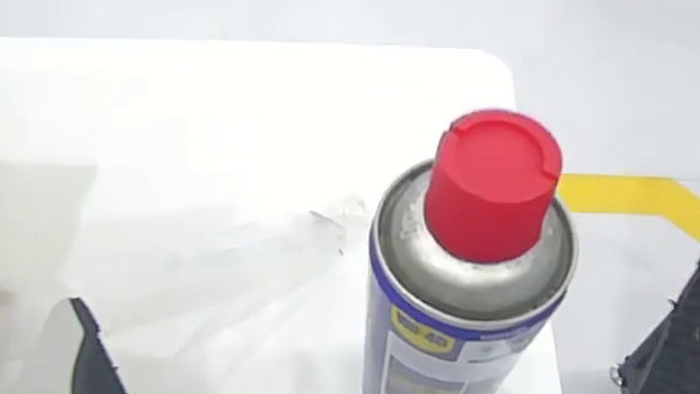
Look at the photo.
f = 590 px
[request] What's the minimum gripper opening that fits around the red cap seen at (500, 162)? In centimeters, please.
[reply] about 3.1 centimeters
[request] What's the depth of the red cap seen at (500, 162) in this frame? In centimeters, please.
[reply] about 14.8 centimeters
